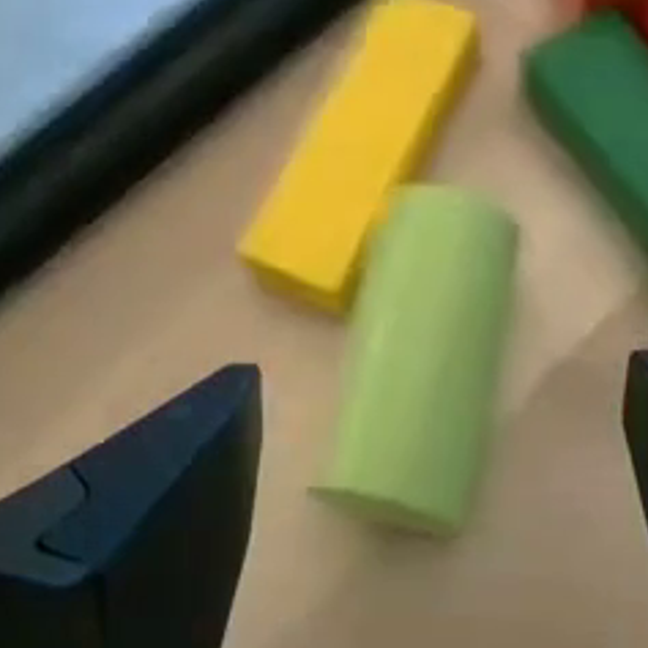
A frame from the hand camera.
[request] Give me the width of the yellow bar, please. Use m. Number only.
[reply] 0.027
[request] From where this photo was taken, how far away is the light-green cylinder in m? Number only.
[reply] 0.160
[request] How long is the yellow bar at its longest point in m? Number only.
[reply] 0.078
